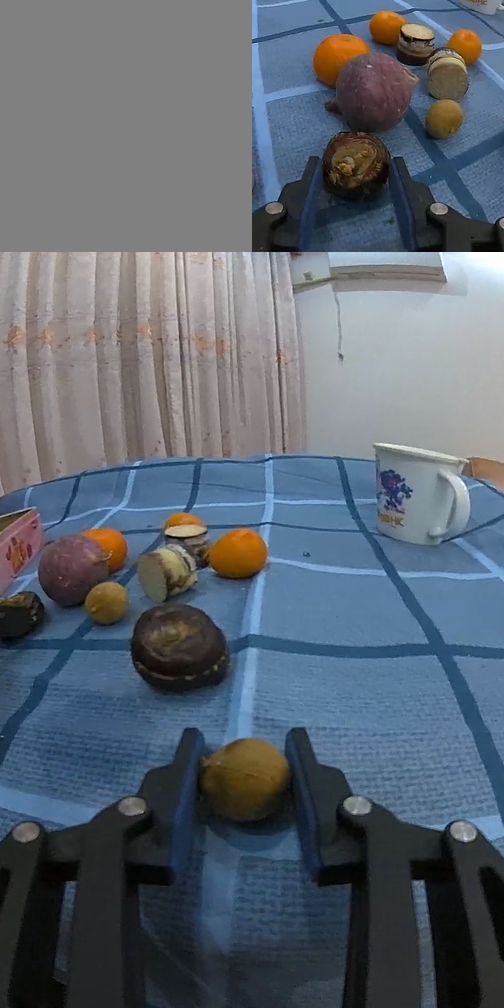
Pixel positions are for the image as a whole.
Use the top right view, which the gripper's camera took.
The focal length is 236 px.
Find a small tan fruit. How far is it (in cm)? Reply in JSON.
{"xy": [444, 118], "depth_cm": 14.2}
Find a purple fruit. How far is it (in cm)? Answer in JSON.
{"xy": [374, 92], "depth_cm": 13.0}
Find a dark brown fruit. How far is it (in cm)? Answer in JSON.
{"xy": [355, 171], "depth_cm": 11.5}
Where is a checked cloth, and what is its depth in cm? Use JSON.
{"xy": [260, 77], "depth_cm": 20.0}
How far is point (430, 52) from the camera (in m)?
0.208
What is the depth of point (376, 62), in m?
0.137
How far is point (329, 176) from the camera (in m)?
0.118
